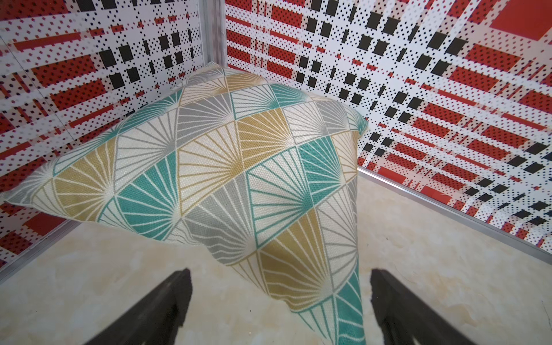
Q: I need the actual distance from the fan-patterned pillow located at (239, 167) to the surface at (234, 300), not the on-screen one. No need to be exact. Say it as you would aloud.
A: nineteen centimetres
Q: How far from the surface at (448, 249) is the surface at (170, 151)? No need to be exact. Say it as you would aloud.
A: fifty-two centimetres
Q: What's the depth of the fan-patterned pillow located at (239, 167) in this frame? No need to be exact. Say it as you would aloud.
A: twenty-one centimetres
Q: Which one is more in the foreground, the surface at (175, 178) or the surface at (234, 300)?
A: the surface at (175, 178)
